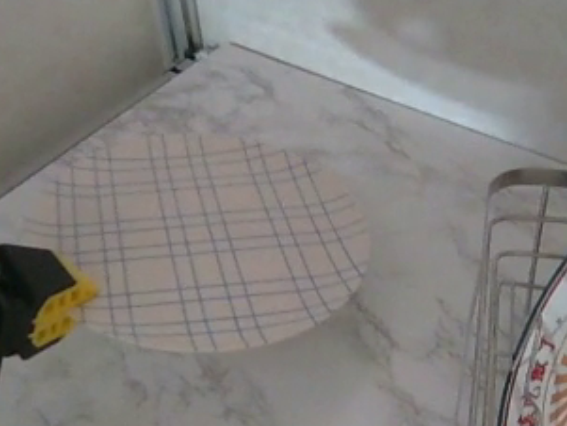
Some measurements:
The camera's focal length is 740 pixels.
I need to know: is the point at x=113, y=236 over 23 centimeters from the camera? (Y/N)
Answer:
Y.
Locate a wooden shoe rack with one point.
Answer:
This image doesn't seem to have a wooden shoe rack in it.
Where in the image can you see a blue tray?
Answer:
I don't see any blue tray in this image.
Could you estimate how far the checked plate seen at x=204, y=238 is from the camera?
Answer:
54.9 centimeters from the camera.
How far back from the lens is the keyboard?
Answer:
This image doesn't seem to have a keyboard in it.
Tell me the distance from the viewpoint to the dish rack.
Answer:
About 52.1 centimeters from the camera.
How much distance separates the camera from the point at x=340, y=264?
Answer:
53.7 centimeters from the camera.
